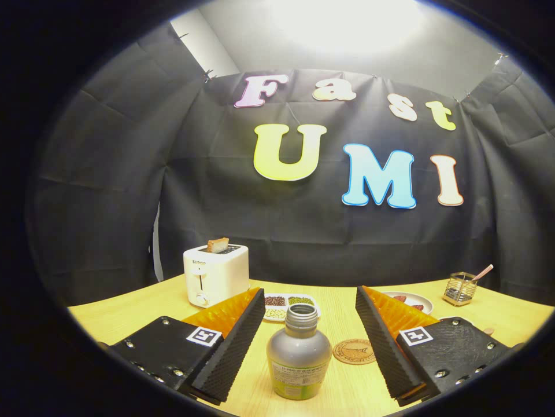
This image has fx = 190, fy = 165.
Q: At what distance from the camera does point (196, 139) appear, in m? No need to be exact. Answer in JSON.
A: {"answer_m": 0.83}
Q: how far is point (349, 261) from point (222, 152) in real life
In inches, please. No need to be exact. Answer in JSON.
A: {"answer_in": 29}
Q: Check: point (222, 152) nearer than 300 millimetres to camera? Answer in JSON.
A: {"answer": false}
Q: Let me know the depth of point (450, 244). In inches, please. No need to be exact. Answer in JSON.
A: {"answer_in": 22}
